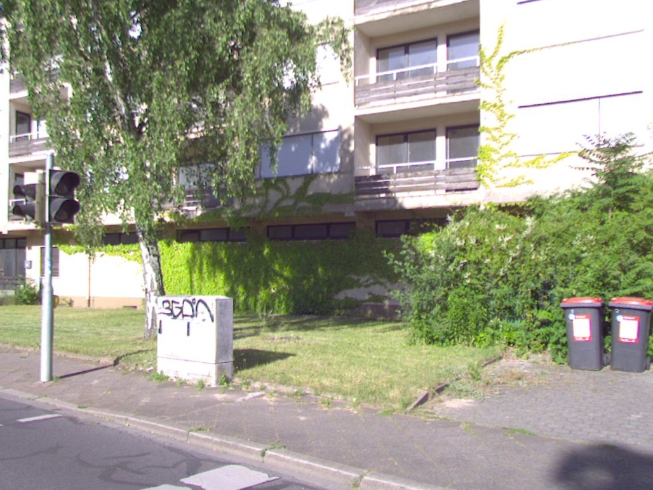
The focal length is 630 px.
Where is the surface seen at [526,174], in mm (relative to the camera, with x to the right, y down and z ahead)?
(5319, -1824, 17336)

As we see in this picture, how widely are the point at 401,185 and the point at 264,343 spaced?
8750 mm

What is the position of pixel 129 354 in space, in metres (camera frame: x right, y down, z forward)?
(-3.40, 1.83, 10.68)

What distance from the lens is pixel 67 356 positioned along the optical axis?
1093cm

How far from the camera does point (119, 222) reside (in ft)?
34.2

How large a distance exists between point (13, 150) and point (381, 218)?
1752 cm

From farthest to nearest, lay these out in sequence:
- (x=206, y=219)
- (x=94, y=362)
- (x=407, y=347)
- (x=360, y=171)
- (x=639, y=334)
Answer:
(x=206, y=219) → (x=360, y=171) → (x=407, y=347) → (x=94, y=362) → (x=639, y=334)

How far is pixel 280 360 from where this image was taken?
9.88 metres

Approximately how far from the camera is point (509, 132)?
17591mm

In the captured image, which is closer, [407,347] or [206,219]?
[407,347]

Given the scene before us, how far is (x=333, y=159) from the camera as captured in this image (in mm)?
20042

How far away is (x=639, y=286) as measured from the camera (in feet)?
33.5

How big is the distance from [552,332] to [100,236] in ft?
29.3

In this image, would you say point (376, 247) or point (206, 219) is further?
point (206, 219)

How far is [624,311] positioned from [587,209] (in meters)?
3.51

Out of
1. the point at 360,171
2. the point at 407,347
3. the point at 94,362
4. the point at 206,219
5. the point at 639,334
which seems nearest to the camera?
the point at 639,334

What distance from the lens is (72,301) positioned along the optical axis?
26.9 meters

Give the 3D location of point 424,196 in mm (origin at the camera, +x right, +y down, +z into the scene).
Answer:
(2998, -1481, 19960)

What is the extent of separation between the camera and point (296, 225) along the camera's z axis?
2202 centimetres

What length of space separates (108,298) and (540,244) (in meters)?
19.8

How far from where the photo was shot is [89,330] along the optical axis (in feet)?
50.9

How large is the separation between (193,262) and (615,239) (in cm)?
1645

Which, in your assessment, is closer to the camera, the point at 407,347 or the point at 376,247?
the point at 407,347
